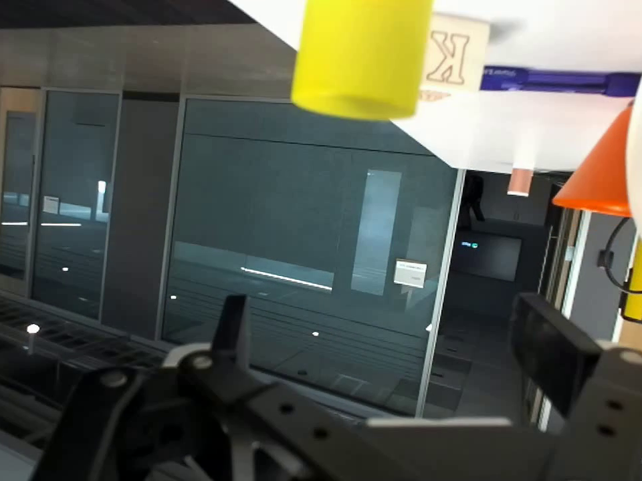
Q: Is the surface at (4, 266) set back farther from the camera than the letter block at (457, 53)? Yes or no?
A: yes
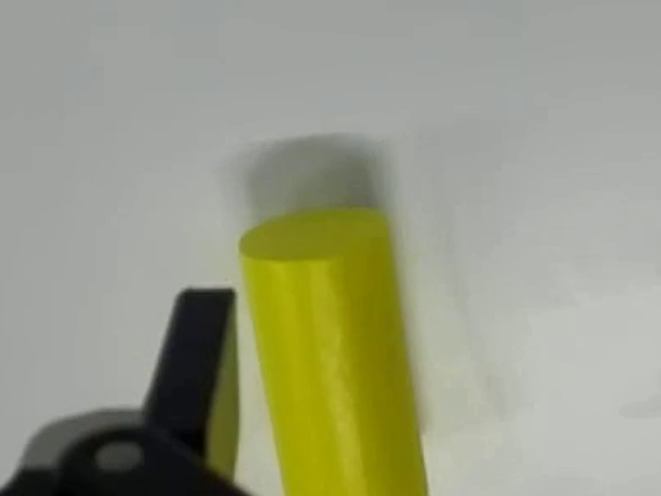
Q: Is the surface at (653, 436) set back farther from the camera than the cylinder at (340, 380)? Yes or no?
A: yes
